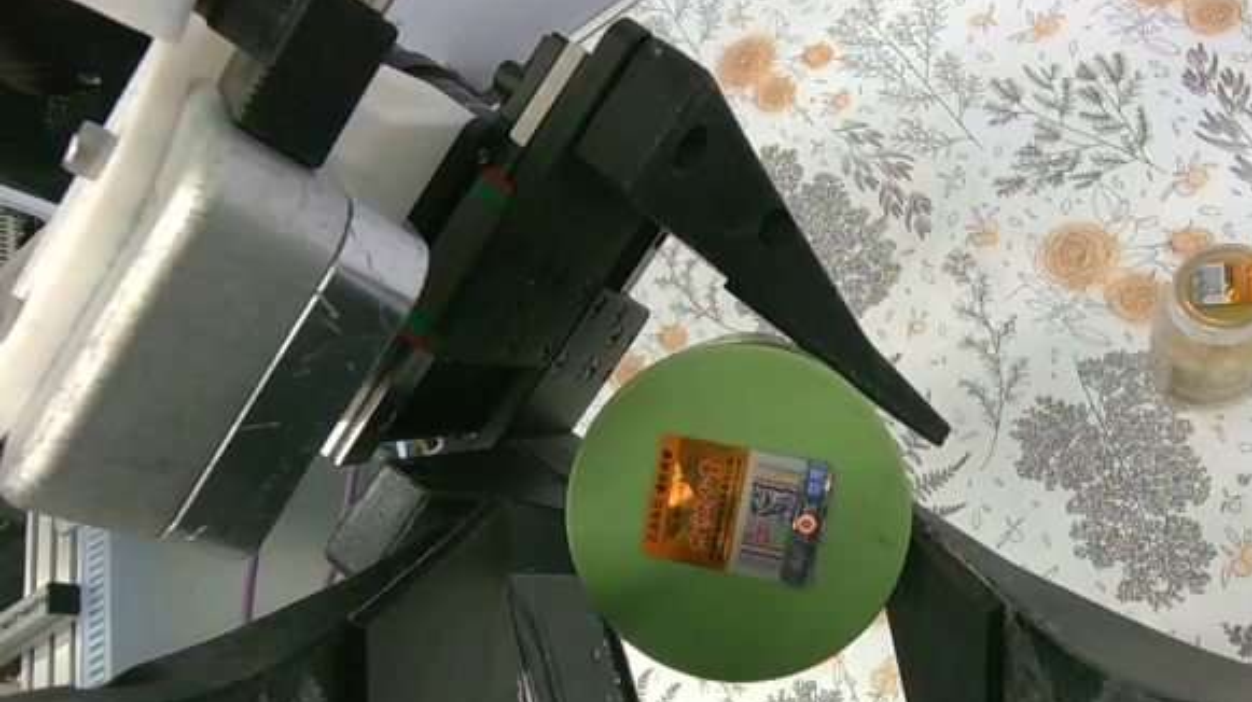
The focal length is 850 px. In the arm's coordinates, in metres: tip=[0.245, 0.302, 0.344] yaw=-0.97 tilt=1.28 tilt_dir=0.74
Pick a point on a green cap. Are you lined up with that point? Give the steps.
Green cap: pixel (738, 509)
Going straight down, the gripper lands at: (688, 523)
Error right in the picture: about 0.019 m
Error up in the picture: about -0.006 m
Picture right, in the arm's axes = (cos(yaw), sin(yaw)) = (cos(-0.97), sin(-0.97)) = (0.565, -0.825)
Picture up, in the arm's axes = (-sin(yaw), cos(yaw)) = (0.825, 0.565)
Move = error right * picture right + error up * picture up = 0.019 * (0.565, -0.825) + (-0.006) * (0.825, 0.565) = (0.006, -0.019) m
New position = tip + move = (0.245, 0.302) + (0.006, -0.019) = (0.251, 0.283) m
Length of the move = sqrt(0.006^2 + (-0.019)^2) = 0.01992 m
Lined up (within 0.02 m)? 0.01992 < 0.02, so yes
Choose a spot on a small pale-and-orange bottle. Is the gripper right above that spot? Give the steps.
Small pale-and-orange bottle: pixel (1218, 319)
Going straight down, the gripper lands at: (688, 523)
Error right in the picture: about 0.130 m
Error up in the picture: about 0.123 m
Picture right, in the arm's axes = (cos(yaw), sin(yaw)) = (cos(-0.97), sin(-0.97)) = (0.565, -0.825)
Picture up, in the arm's axes = (-sin(yaw), cos(yaw)) = (0.825, 0.565)
Move = error right * picture right + error up * picture up = 0.130 * (0.565, -0.825) + 0.123 * (0.825, 0.565) = (0.175, -0.038) m
New position = tip + move = (0.245, 0.302) + (0.175, -0.038) = (0.420, 0.264) m
Length of the move = sqrt(0.175^2 + (-0.038)^2) = 0.179 m
Lined up (within 0.02 m)? 0.179 >= 0.02, so no
